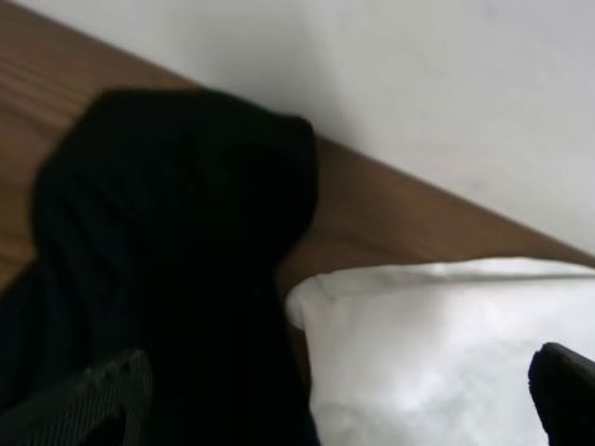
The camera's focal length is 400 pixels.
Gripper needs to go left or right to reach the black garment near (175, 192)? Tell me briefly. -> For alignment with the black garment near (175, 192), the direction of travel is left.
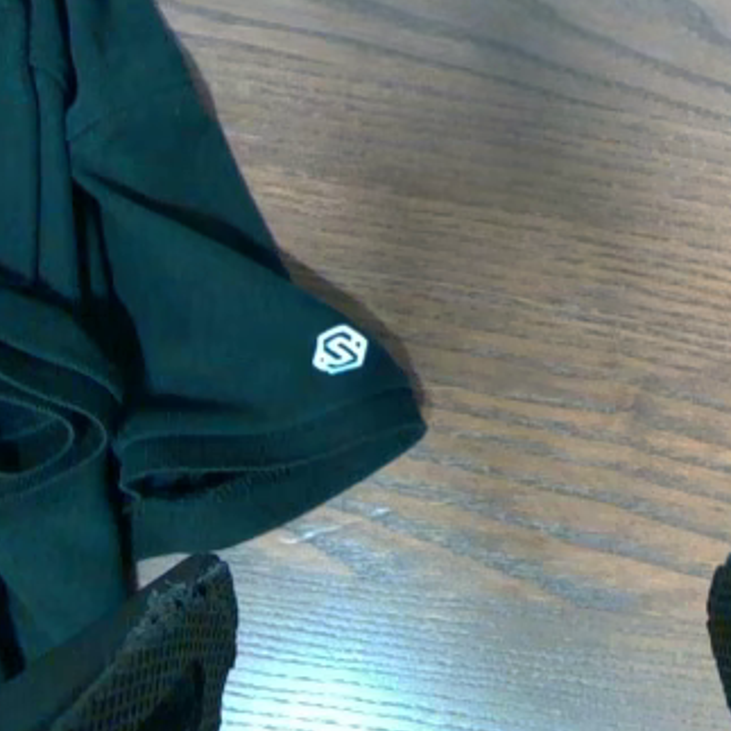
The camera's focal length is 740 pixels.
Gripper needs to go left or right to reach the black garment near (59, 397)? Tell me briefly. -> For alignment with the black garment near (59, 397), the direction of travel is left.
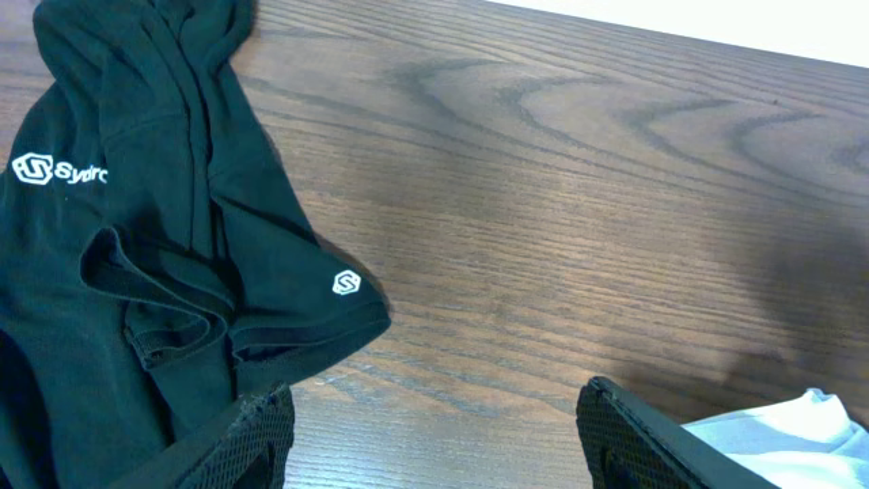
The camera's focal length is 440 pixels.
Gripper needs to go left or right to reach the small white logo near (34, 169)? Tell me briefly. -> For alignment with the small white logo near (34, 169), the direction of travel is left.
